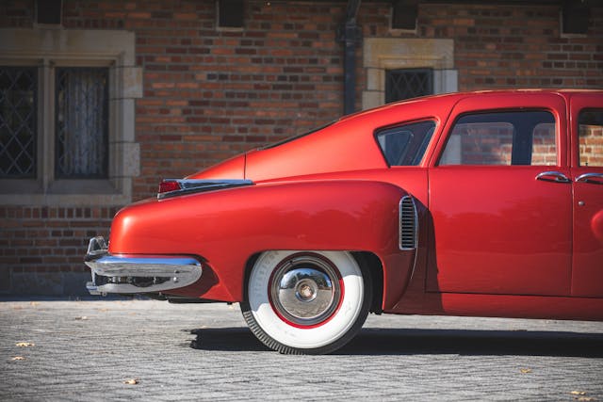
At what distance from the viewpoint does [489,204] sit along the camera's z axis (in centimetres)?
912

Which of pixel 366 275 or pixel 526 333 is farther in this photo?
pixel 526 333

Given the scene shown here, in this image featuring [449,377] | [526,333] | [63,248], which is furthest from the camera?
[63,248]

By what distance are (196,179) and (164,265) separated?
0.75 metres

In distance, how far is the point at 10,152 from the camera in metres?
17.9

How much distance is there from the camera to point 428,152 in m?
9.51

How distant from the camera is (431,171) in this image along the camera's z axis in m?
9.34

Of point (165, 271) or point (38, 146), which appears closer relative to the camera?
point (165, 271)

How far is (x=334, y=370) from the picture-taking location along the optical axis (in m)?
8.49

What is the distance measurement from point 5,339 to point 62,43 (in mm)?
7620

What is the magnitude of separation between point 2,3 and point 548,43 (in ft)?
21.1

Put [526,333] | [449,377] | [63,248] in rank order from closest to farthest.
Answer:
[449,377] < [526,333] < [63,248]

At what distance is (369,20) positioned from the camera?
18393 millimetres

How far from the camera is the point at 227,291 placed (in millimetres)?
9246

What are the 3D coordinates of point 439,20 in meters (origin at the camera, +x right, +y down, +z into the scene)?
(1.64, -2.15, 18.49)

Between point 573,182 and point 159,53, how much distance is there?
9.44 meters

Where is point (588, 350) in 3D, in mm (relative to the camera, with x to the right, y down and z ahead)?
(1916, 1000, 10393)

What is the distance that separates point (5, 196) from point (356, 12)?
4.47 metres

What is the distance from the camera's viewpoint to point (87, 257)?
9.62m

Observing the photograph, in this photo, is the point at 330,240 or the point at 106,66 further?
the point at 106,66

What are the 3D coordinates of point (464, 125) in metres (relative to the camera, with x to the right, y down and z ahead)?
(1.01, -0.47, 9.65)

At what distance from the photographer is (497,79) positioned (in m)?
18.5

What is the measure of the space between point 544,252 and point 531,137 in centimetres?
91
